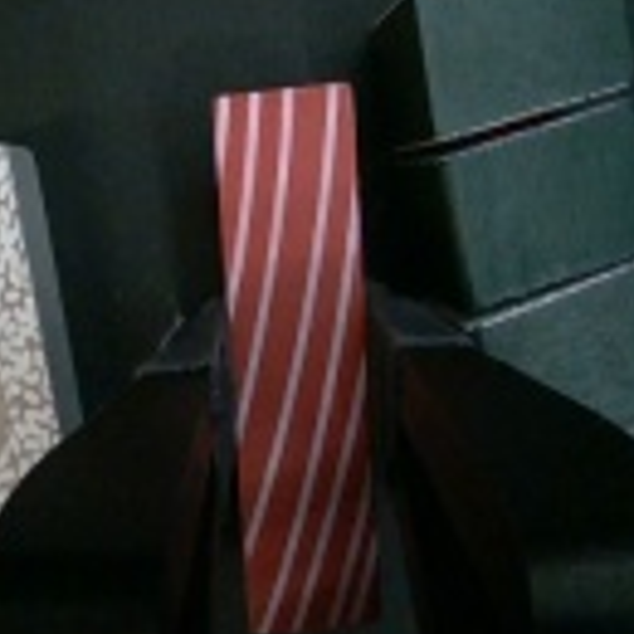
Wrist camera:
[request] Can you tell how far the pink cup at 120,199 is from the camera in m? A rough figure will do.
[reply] not visible
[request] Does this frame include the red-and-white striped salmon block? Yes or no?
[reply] yes
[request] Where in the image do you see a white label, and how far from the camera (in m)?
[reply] not visible
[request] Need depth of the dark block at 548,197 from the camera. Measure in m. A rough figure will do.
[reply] 0.13
